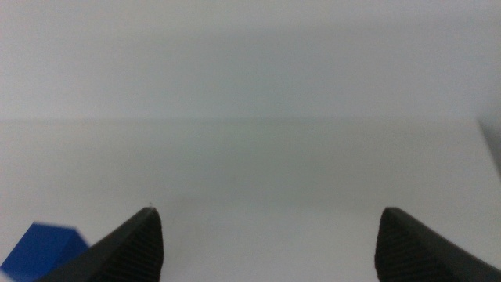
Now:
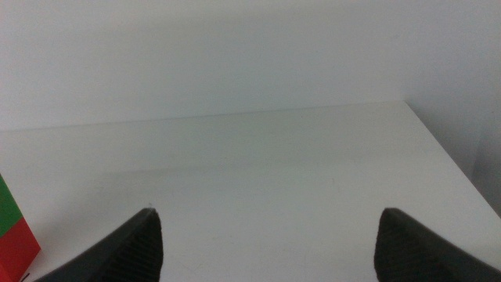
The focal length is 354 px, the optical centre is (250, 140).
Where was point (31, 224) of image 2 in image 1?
hidden
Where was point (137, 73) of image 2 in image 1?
[194, 93]
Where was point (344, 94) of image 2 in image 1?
[408, 124]
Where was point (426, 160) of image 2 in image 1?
[491, 230]
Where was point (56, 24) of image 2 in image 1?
[115, 46]
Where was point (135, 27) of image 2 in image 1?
[193, 52]
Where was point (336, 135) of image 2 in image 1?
[397, 179]
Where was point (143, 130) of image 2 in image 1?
[201, 152]
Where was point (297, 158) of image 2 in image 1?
[355, 211]
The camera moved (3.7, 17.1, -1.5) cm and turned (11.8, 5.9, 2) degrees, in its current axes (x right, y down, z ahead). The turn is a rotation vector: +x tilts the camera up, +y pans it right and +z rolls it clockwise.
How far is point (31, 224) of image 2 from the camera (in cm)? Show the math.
Same point in image 1: hidden, so can't triangulate
Depth ≈ 41.8 cm
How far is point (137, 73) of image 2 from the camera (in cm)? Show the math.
Same point in image 1: (194, 93)
Lens distortion: small
Corrected for the turn = (194, 93) rotated by (-11.8, -5.9, -2) degrees = (156, 169)
Disparity in y = 169 − 73 = 96 px
Pixels from centre = 169 − 140 = 29 px
Depth = (focal length × move down − pixels from centre × move ahead) ÷ disparity = (354 × 17.1 − 29 × (-1.5)) ÷ 96 = (6053.4 − (-43.5)) ÷ 96 = 6096.9 ÷ 96 = 63.5 cm
